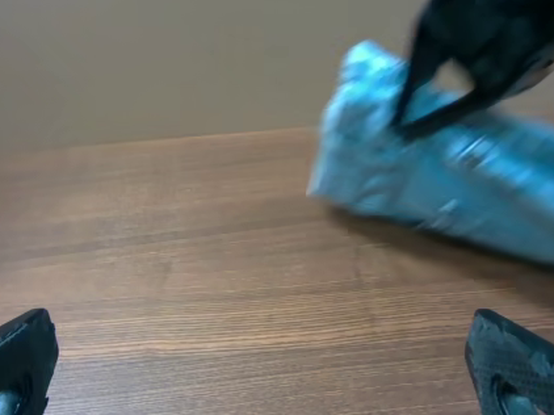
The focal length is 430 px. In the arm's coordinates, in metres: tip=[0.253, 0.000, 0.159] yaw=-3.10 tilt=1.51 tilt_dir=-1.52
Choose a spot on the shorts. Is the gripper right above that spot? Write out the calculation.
Shorts: pixel (502, 192)
Going straight down, the gripper lands: below the image
Offset right in the image ~ 0.158 m
Offset up in the image ~ 0.186 m
Image right, in the arm's axes = (cos(yaw), sin(yaw)) = (cos(-3.10), sin(-3.10)) = (-0.999, -0.042)
Image up, in the arm's axes = (-sin(yaw), cos(yaw)) = (0.042, -0.999)
Move = offset right * image right + offset up * image up = 0.158 * (-0.999, -0.042) + 0.186 * (0.042, -0.999) = (-0.150, -0.192) m
Target = tip + move = (0.253, 0.000) + (-0.150, -0.192) = (0.103, -0.192) m
Length of the move = sqrt((-0.150)**2 + (-0.192)**2) = 0.244 m
Lined up (within 0.02 m)? 0.244 >= 0.02, so no
